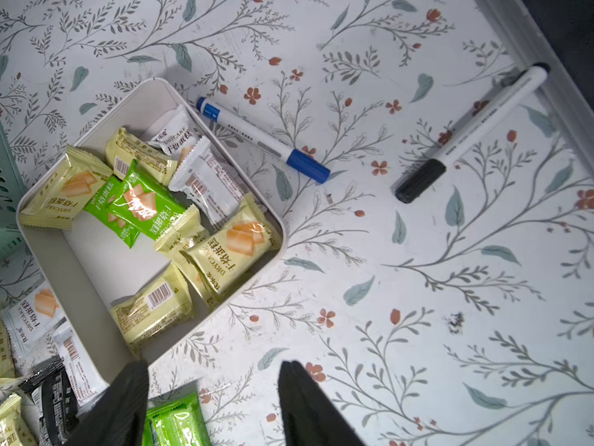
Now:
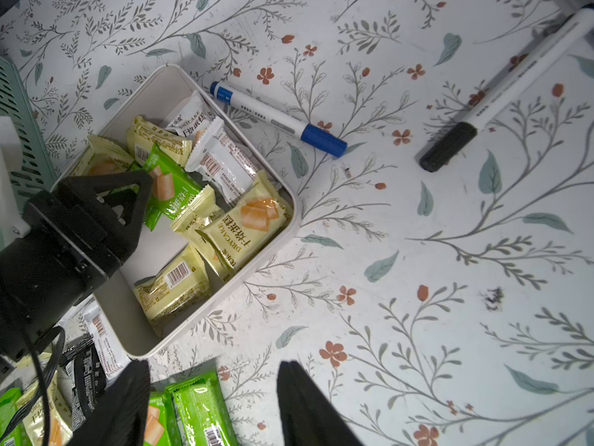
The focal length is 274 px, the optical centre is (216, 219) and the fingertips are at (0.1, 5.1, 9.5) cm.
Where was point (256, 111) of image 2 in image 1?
[243, 131]
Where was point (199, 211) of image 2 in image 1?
[183, 231]
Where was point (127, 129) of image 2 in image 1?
[108, 140]
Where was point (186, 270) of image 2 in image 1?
[168, 291]
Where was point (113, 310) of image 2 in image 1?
[87, 331]
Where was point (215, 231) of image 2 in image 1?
[200, 254]
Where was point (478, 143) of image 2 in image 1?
[446, 179]
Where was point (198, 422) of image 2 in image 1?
out of view
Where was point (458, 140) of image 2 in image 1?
[430, 175]
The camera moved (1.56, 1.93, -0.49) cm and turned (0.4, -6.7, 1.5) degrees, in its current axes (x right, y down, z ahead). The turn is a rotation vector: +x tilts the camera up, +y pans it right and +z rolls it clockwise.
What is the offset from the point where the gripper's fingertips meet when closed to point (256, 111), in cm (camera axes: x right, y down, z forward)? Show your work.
Match in image 1: (243, 131)
Lens distortion: small
Corrected for the turn = (243, 131) rotated by (-0.4, 6.7, -1.5) degrees = (273, 130)
Shift in y = 130 - 111 = 19 px
Pixels from centre = 130 - 219 = -89 px
Depth = (focal length · move down - pixels from centre · move ahead) / shift = (274 · 1.93 - (-89) · (-0.49)) / 19 = (528.82 - 43.61) / 19 = 485.21 / 19 = 25.5 cm
Right of the camera ≈ 3.7 cm
Down from the camera ≈ -9.4 cm
From the fingertips = (right, down, depth) - fingertips = (3.7, -9.4, 25.5) - (0.1, 5.1, 9.5) = (3.6, -14.5, 16.0) cm
Would the fingertips close on that exact spot? no
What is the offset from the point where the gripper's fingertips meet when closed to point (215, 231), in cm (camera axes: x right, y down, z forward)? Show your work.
Match in image 1: (200, 254)
Lens distortion: small, but non-square pixels can throw off triangulation
Estimated depth ≈ 23.2 cm
Right of the camera = (x - centre x) · depth / focal length = (215 - 216) · 23.2 / 274 = -0.1 cm
Down from the camera = (y - centre y) · depth / focal length = (231 - 219) · 23.2 / 274 = 1.0 cm
From the fingertips = (right, down, depth) - fingertips = (-0.1, 1.0, 23.2) - (0.1, 5.1, 9.5) = (-0.2, -4.1, 13.7) cm
Would the fingertips close on that exact spot? no
